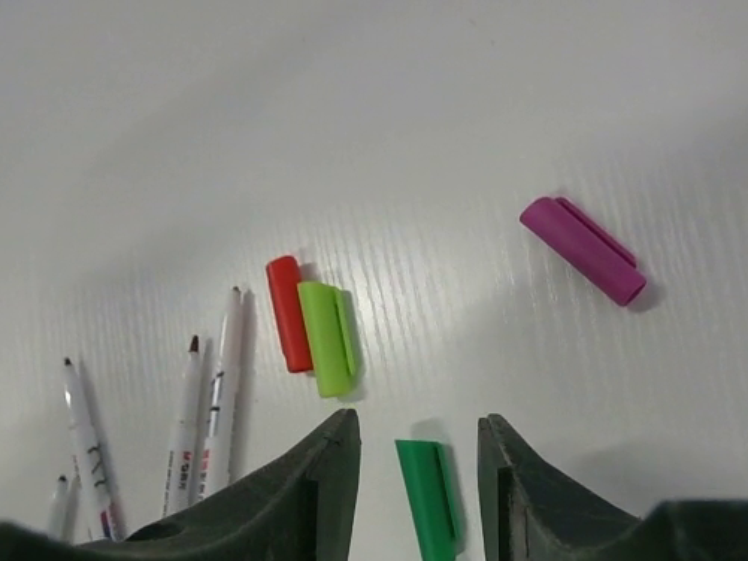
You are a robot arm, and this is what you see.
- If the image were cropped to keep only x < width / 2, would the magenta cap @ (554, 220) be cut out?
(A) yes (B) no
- (A)
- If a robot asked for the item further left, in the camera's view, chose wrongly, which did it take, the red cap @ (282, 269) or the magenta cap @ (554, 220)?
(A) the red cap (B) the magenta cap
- (B)
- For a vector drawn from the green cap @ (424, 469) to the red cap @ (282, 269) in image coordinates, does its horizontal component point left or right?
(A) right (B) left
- (B)
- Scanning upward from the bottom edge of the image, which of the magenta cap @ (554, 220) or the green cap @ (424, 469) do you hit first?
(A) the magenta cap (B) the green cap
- (B)
